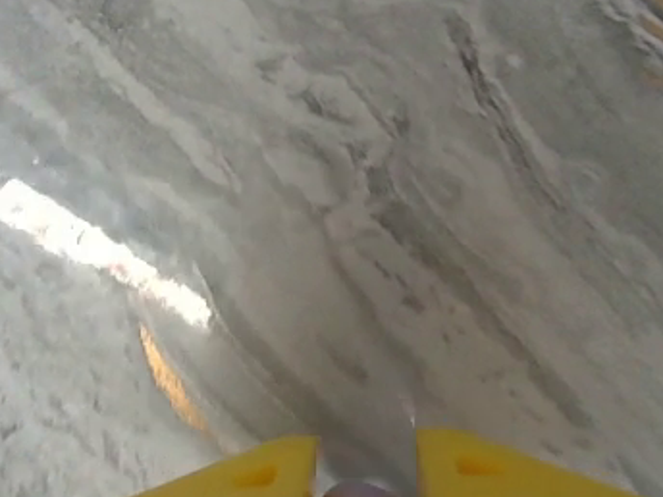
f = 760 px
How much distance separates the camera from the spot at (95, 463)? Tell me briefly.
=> 108 mm or so.
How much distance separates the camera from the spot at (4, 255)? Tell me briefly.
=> 99 mm or so.
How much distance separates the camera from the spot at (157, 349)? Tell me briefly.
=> 102 mm or so.
